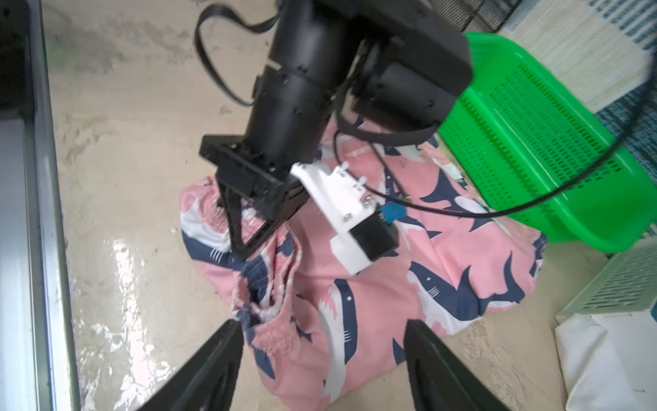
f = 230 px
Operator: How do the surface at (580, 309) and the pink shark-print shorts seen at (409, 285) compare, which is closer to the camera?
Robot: The pink shark-print shorts seen at (409, 285)
